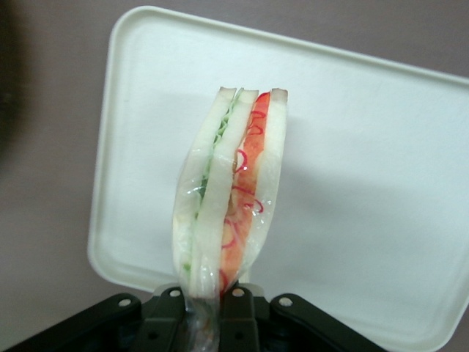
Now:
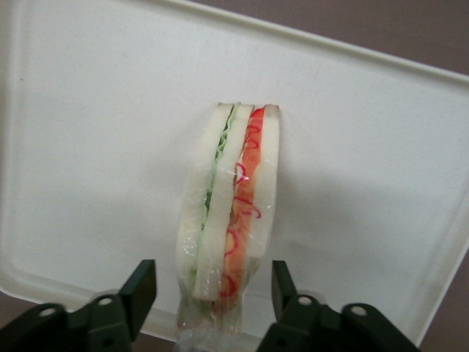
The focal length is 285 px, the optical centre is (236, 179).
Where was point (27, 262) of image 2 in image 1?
[124, 253]
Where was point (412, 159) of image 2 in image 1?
[457, 157]
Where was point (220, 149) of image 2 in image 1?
moved
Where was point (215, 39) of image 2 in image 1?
[292, 63]
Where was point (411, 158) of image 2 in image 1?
[457, 156]
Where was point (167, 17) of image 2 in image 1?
[252, 45]
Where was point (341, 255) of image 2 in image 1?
[396, 239]
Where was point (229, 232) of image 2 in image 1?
moved
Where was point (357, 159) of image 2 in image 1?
[410, 158]
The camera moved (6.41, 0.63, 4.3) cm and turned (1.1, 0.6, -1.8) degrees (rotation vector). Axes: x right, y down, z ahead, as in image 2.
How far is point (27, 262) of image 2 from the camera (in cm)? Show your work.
Match in image 1: (124, 253)
Lens distortion: small
Without the rotation = (124, 253) rotated by (-1.1, -0.6, 1.8) degrees = (118, 256)
Shift in x = 118 - 27 = 91 px
Pixels from centre = 118 - 236 = -118 px
Depth = (focal length · move right - pixels from centre · move ahead) / shift = (285 · 6.41 - (-118) · 4.3) / 91 = (1826.85 - (-507.4)) / 91 = 2334.25 / 91 = 25.7 cm
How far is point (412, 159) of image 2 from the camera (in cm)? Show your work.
Match in image 1: (457, 157)
Lens distortion: small
Without the rotation = (457, 157) rotated by (-1.1, -0.6, 1.8) degrees = (453, 169)
Shift in x = 453 - 412 = 41 px
Pixels from centre = 453 - 236 = 217 px
Depth = (focal length · move right - pixels from centre · move ahead) / shift = (285 · 6.41 - 217 · 4.3) / 41 = (1826.85 - 933.1) / 41 = 893.75 / 41 = 21.8 cm
